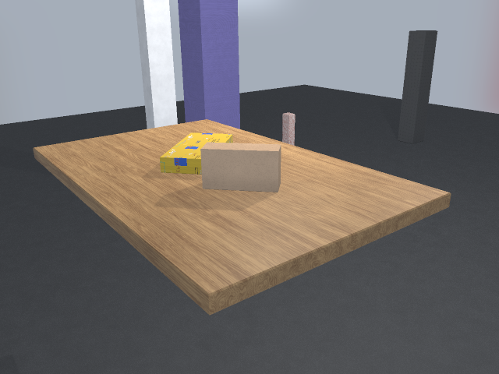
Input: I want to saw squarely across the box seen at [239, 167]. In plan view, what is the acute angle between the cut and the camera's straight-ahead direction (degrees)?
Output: ~9°
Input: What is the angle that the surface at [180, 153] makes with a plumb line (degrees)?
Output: ~90°
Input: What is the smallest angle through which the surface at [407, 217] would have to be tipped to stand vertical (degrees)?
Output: ~0°
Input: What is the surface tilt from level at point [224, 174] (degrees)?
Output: ~90°
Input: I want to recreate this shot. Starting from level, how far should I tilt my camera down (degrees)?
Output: ~21°
